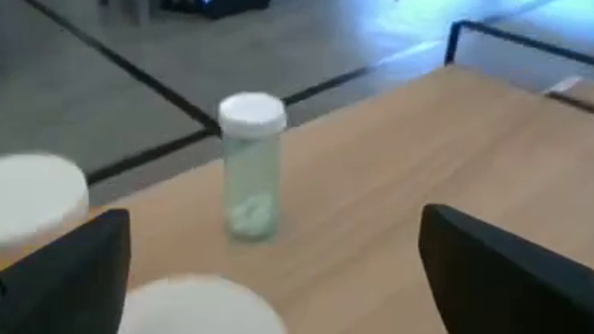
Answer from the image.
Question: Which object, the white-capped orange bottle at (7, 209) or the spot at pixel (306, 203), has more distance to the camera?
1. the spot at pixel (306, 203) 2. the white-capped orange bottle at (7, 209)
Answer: 1

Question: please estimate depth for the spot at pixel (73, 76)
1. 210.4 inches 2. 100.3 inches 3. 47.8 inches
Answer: 2

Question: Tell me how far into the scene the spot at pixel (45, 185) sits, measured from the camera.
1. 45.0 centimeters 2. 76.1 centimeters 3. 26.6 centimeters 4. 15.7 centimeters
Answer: 4

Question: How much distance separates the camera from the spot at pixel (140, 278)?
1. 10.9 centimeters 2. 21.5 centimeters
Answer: 2

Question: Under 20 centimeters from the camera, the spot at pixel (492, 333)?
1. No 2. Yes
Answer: 2

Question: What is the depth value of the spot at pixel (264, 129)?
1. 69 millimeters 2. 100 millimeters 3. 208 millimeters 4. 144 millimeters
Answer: 3

